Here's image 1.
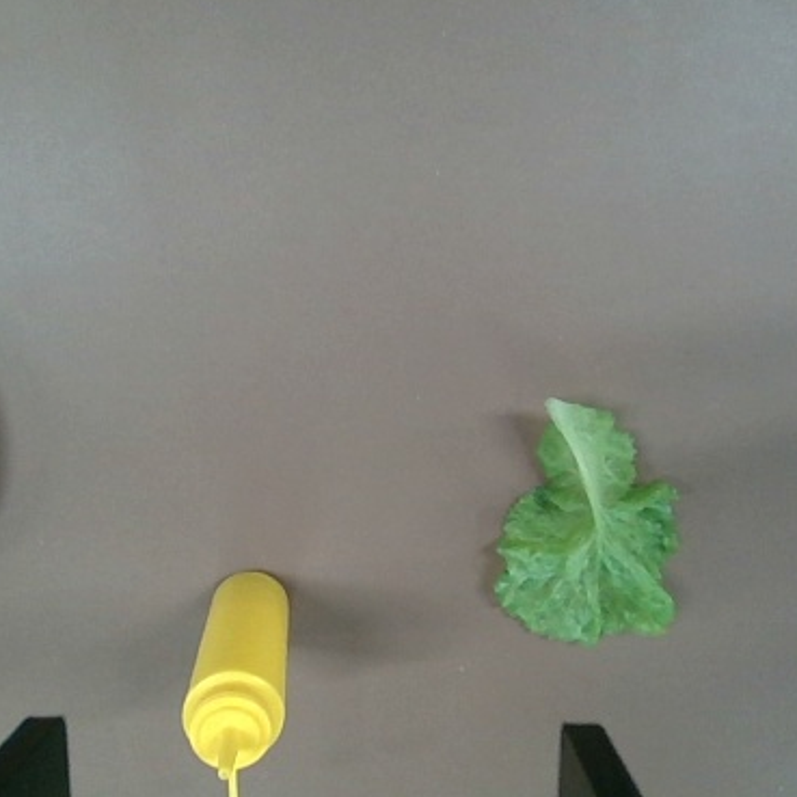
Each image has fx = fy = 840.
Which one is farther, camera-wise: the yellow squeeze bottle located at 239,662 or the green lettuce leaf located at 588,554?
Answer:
The green lettuce leaf.
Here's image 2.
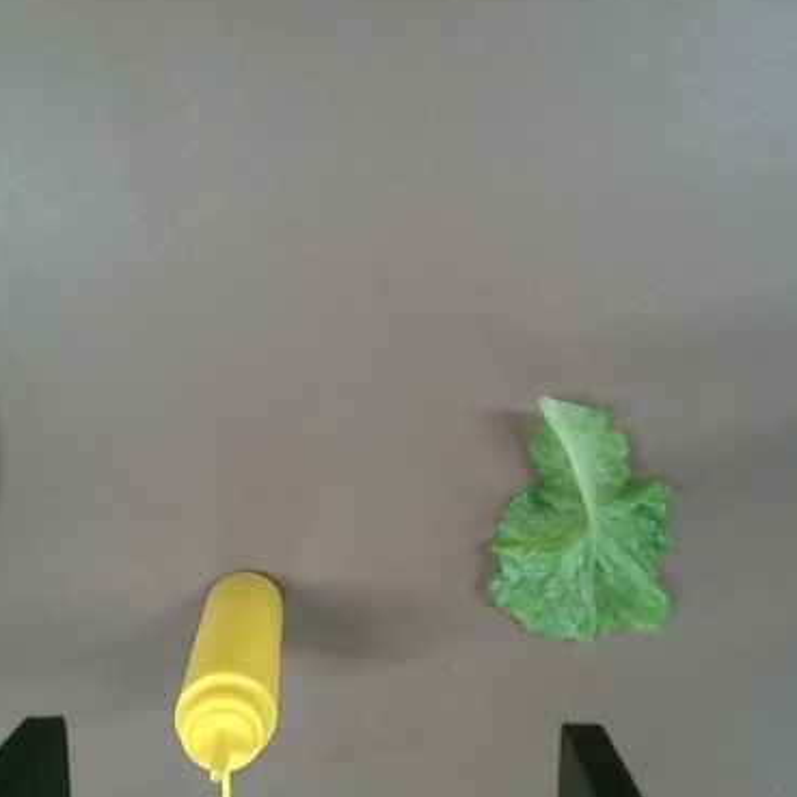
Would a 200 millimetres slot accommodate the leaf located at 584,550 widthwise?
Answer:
Yes.
